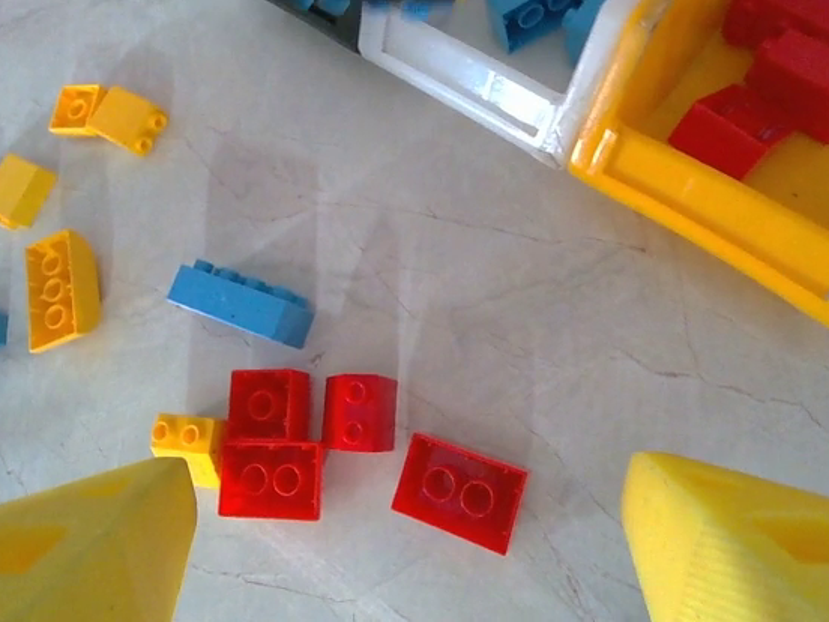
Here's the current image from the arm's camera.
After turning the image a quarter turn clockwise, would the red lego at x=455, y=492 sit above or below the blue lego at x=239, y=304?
below
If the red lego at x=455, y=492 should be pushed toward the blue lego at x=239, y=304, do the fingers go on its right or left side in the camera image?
right
